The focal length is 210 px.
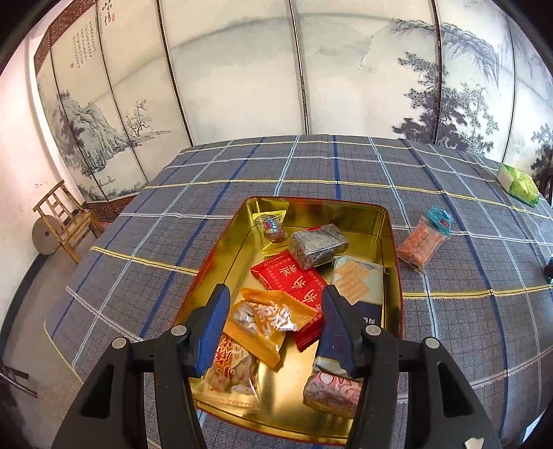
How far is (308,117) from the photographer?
2.178 feet

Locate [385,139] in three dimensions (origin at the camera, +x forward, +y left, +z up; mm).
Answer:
(512, -321, 278)

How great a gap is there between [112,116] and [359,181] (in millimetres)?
1295

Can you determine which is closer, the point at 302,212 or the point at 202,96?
the point at 302,212

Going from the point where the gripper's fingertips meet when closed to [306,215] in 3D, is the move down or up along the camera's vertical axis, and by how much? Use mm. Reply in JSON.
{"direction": "up", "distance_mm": 60}

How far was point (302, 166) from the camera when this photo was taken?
41.8cm

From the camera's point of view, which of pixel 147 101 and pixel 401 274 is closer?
pixel 401 274

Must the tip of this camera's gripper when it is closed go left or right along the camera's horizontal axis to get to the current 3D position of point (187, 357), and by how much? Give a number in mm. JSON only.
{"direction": "left", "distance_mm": 32}

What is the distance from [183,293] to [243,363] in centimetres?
12.2

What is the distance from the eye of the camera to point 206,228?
31.5 centimetres

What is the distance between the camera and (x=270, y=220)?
25.2 cm

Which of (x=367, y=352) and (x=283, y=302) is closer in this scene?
(x=367, y=352)

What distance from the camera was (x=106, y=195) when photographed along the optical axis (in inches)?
48.21

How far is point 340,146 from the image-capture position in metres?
0.485

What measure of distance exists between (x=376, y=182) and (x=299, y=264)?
24.0 centimetres

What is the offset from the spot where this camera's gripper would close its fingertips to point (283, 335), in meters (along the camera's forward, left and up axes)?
(0.033, -0.007, -0.049)

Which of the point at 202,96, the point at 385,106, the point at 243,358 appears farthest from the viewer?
the point at 202,96

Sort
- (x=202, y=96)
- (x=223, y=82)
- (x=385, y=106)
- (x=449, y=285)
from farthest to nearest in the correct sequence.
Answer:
(x=202, y=96) > (x=223, y=82) > (x=385, y=106) > (x=449, y=285)

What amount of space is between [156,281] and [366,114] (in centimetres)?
76.0

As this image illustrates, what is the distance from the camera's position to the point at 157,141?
87.2cm

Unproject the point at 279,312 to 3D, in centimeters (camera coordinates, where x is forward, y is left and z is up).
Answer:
(16.0, -0.3, -6.1)

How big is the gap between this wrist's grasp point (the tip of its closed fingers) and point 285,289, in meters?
0.076

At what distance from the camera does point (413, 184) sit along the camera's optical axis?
0.333m

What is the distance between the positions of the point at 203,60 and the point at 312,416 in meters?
0.941

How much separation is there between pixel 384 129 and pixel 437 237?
58.2 centimetres

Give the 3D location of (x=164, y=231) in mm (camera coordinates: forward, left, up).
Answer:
(325, 187, 6)

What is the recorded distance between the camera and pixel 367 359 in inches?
2.45
